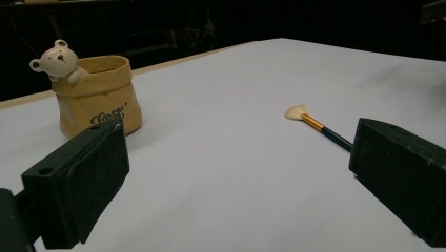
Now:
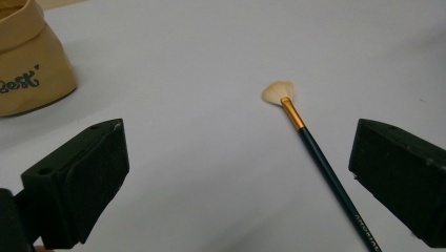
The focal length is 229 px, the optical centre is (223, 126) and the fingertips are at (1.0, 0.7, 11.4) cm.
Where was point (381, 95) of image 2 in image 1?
[366, 107]
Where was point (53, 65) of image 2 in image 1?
[133, 105]
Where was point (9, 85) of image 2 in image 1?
[107, 117]
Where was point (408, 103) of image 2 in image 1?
[386, 110]
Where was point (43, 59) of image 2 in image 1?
[129, 99]
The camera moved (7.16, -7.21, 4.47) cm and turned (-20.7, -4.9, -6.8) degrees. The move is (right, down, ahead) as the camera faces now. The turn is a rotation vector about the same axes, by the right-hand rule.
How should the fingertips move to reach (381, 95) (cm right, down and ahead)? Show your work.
Same point in image 1: (366, 107)
Lens distortion: small
With the camera's turn undone = (366, 107) rotated by (20.7, 4.9, 6.8) degrees = (417, 35)
Parallax in y = 35 - 95 = -60 px
Pixels from centre = 35 - 126 = -91 px
Depth = (focal length * move down - pixels from centre * move ahead) / parallax = (229 * (-7.21) - (-91) * 4.47) / (-60) = (-1651.09 - (-406.77)) / (-60) = -1244.32 / (-60) = 20.7 cm
Right of the camera ~ 14.4 cm
Down from the camera ~ -2.9 cm
Offset = (right, down, depth) - fingertips = (14.4, -2.9, 20.7) - (1.0, 0.7, 11.4) = (13.4, -3.6, 9.3) cm
Between the fingers? no
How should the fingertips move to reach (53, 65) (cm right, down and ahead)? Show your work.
Same point in image 1: (133, 105)
Lens distortion: small
With the camera's turn undone = (133, 105) rotated by (20.7, 4.9, 6.8) degrees = (155, 6)
Parallax in x = 155 - 53 = 102 px
Pixels from centre = 155 - 223 = -68 px
Depth = (focal length * move right - pixels from centre * move ahead) / parallax = (229 * 7.16 - (-68) * 4.47) / 102 = (1639.64 - (-303.96)) / 102 = 1943.6 / 102 = 19.1 cm
Right of the camera ~ -14.4 cm
Down from the camera ~ -5.1 cm
Offset = (right, down, depth) - fingertips = (-14.4, -5.1, 19.1) - (1.0, 0.7, 11.4) = (-15.4, -5.8, 7.7) cm
Between the fingers? no
